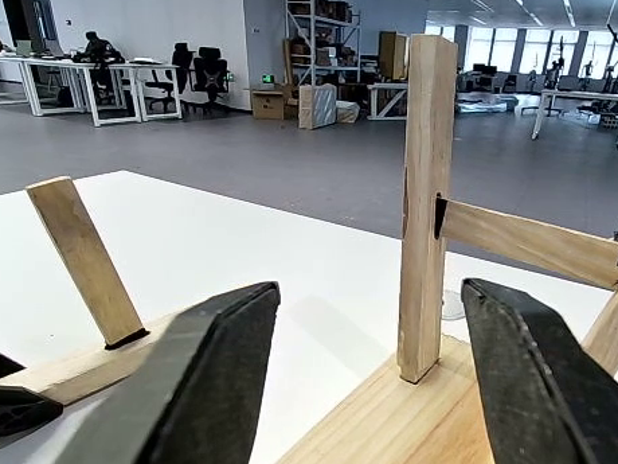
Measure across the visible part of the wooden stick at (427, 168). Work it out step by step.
Actual size ≈ 20.9 cm
Edges: (416, 382), (434, 37)
Size in the image = √((434 - 416)² + (382 - 37)²) = 345 px
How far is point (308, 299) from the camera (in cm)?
42.7
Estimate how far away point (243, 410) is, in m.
0.079
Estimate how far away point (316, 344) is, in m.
0.360
